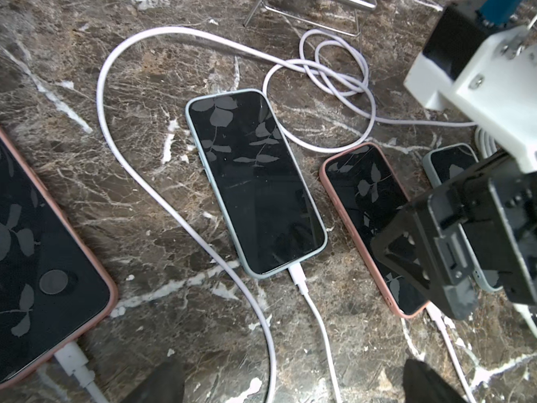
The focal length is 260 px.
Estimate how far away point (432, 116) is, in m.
0.329
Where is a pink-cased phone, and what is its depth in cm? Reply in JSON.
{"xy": [365, 255], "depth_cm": 23.0}
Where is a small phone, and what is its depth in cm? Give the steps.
Position in the image: (271, 214)
Endpoints: (223, 93), (290, 264)
Apparent size = sqrt((290 - 223)^2 + (264 - 93)^2) = 184 px
Actual size: about 14.9 cm
Distance from the camera = focal length * actual size / apparent size = 260 * 14.9 / 184 = 21.1 cm
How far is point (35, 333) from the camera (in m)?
0.149
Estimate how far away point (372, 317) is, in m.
0.225
